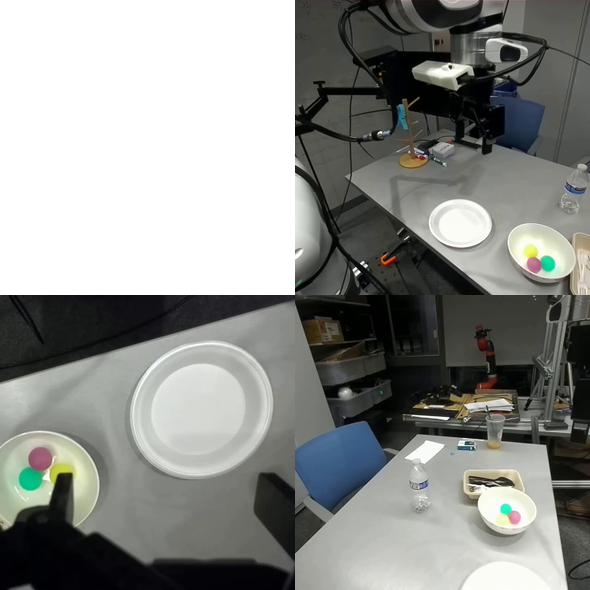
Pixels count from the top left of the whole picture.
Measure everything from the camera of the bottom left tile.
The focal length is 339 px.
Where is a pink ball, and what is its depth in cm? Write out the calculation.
Location: (40, 458)
Edge pixels: (35, 470), (46, 447)
Size in pixels = √((46 − 35)² + (470 − 447)²) = 25 px
Real size ≈ 4.1 cm
Depth = focal length × real size ÷ size in pixels = 339 × 4.1 ÷ 25 = 55.6 cm
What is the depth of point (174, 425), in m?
0.57
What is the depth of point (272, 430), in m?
0.57
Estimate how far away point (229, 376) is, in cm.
54.1
